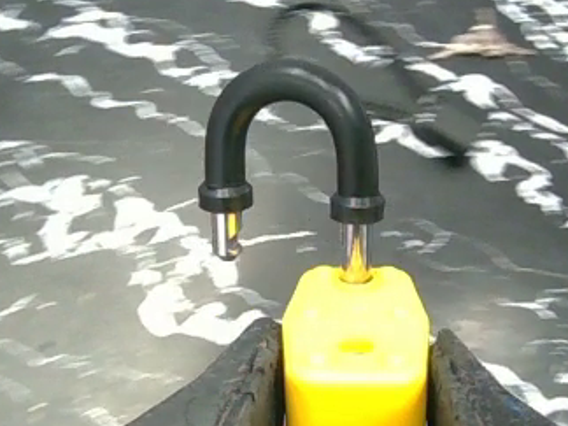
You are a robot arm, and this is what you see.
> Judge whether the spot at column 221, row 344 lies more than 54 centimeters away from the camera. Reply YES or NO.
NO.
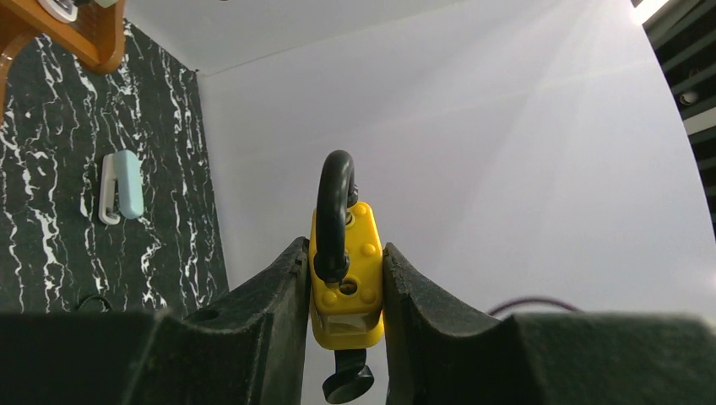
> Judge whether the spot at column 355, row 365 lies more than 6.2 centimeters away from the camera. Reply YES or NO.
YES.
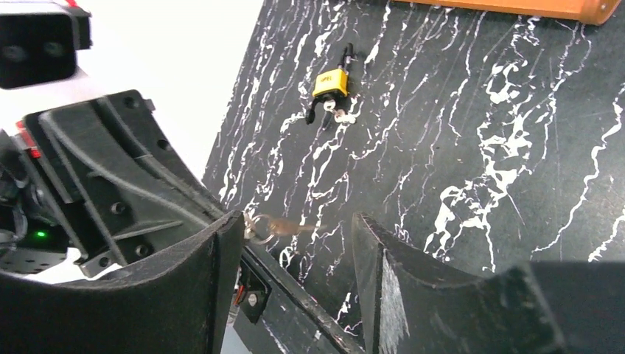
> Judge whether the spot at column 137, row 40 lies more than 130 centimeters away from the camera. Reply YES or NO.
NO.
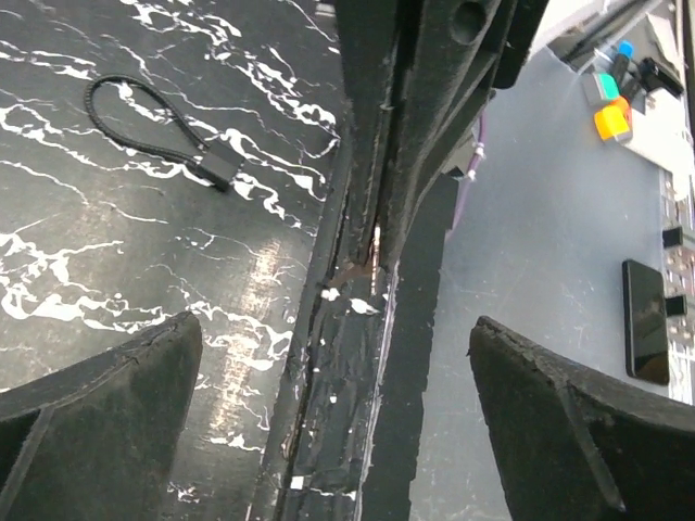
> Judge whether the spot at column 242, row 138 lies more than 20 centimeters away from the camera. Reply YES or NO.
YES.
